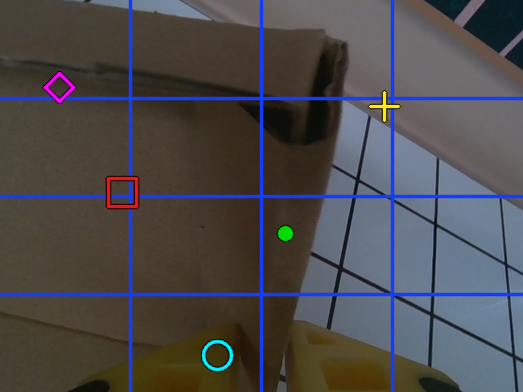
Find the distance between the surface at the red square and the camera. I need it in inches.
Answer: 4.3
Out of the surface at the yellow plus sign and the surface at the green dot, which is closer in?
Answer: surface at the green dot
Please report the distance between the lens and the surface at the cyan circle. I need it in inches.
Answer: 2.8
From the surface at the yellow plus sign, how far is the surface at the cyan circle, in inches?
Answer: 16.7
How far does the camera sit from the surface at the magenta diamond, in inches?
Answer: 3.6
